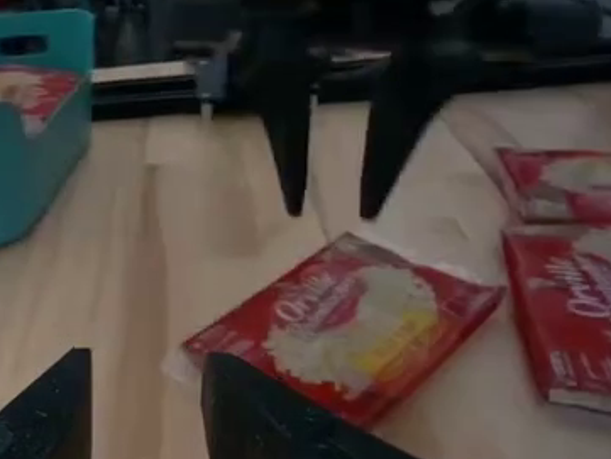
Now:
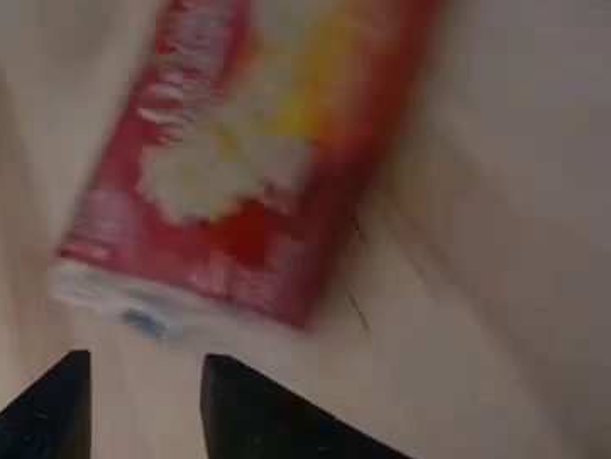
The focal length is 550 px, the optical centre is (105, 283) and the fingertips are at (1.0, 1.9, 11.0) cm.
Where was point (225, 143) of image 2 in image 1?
[322, 352]
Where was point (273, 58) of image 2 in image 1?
[360, 328]
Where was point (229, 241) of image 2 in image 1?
[311, 397]
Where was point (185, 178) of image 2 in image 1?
[294, 355]
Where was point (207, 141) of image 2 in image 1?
[312, 346]
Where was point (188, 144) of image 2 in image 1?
[301, 341]
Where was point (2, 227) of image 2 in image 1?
[130, 307]
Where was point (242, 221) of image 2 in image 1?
[320, 390]
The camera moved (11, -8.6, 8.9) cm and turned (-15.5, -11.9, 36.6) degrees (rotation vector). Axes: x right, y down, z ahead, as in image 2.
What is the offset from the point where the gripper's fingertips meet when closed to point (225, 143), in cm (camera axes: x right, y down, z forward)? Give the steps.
Match in image 1: (322, 352)
Lens distortion: small
Corrected for the turn = (322, 352) rotated by (15.5, 11.9, -36.6) degrees = (421, 5)
Parallax in x = 421 − 225 = 196 px
Pixels from centre = 421 − 105 = 316 px
Depth = (focal length × move right − pixels from centre × move ahead) ÷ parallax = (550 × 11 − 316 × 8.9) ÷ 196 = (6050 − 2812.4) ÷ 196 = 3237.6 ÷ 196 = 16.5 cm
Right of the camera = (x − centre x) × depth ÷ focal length = (225 − 105) × 16.5 ÷ 550 = 3.6 cm
Down from the camera = (y − centre y) × depth ÷ focal length = (143 − 283) × 16.5 ÷ 550 = -4.2 cm
From the fingertips = (right, down, depth) − fingertips = (3.6, -4.2, 16.5) − (1.0, 1.9, 11.0) = (2.6, -6.1, 5.5) cm
If I closed now, would that point be between the fingertips? no
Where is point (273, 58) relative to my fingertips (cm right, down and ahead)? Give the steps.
Match in image 1: (360, 328)
Lens distortion: small
Corrected for the turn = (360, 328) rotated by (15.5, 11.9, -36.6) degrees = (449, -51)
Parallax in x = 449 − 273 = 176 px
Pixels from centre = 449 − 105 = 344 px
Depth = (focal length × move right − pixels from centre × move ahead) ÷ parallax = (550 × 11 − 344 × 8.9) ÷ 176 = (6050 − 3061.6) ÷ 176 = 2988.4 ÷ 176 = 17.0 cm
Right of the camera = (x − centre x) × depth ÷ focal length = (273 − 105) × 17.0 ÷ 550 = 5.2 cm
Down from the camera = (y − centre y) × depth ÷ focal length = (58 − 283) × 17.0 ÷ 550 = -7.0 cm
From the fingertips = (right, down, depth) − fingertips = (5.2, -7.0, 17.0) − (1.0, 1.9, 11.0) = (4.2, -8.9, 6.0) cm
If I closed now, would that point be between the fingertips? no
